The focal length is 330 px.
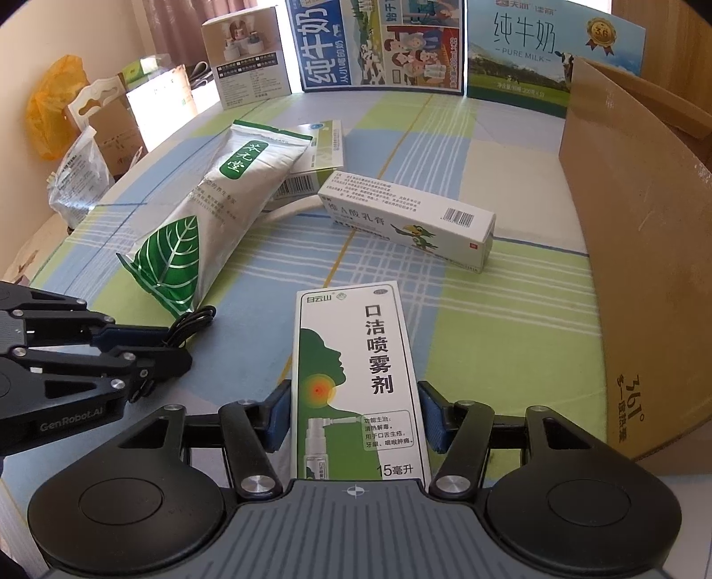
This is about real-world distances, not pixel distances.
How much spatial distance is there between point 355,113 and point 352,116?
0.040ft

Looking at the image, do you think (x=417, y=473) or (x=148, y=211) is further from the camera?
(x=148, y=211)

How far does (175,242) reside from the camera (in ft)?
0.690

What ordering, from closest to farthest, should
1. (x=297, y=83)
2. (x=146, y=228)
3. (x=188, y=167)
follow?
(x=146, y=228) < (x=188, y=167) < (x=297, y=83)

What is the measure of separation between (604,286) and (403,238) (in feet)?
0.480

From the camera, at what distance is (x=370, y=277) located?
0.223 metres

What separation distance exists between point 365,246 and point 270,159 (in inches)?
4.27

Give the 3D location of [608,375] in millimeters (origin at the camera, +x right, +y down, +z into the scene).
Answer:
(147, 39, 150)

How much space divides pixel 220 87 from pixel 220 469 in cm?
60.0

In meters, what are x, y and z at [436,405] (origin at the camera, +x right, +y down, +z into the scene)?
(0.027, 0.033, 0.106)

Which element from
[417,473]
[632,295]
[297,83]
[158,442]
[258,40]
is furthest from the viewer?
[297,83]

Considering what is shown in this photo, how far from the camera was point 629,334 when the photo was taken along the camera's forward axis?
13.3 centimetres

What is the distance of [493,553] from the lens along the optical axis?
3.9cm

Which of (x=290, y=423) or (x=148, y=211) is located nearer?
(x=290, y=423)

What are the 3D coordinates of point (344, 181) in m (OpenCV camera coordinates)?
(-0.008, -0.093, 0.233)

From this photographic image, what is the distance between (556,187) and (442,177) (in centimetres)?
11.7

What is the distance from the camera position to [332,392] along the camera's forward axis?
126mm

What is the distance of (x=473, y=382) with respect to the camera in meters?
0.168

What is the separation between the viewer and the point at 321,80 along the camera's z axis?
473 mm

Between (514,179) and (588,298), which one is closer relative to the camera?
(588,298)

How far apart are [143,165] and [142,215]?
0.571ft

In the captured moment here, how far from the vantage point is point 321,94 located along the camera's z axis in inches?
18.89

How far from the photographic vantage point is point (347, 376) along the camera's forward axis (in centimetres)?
13.0
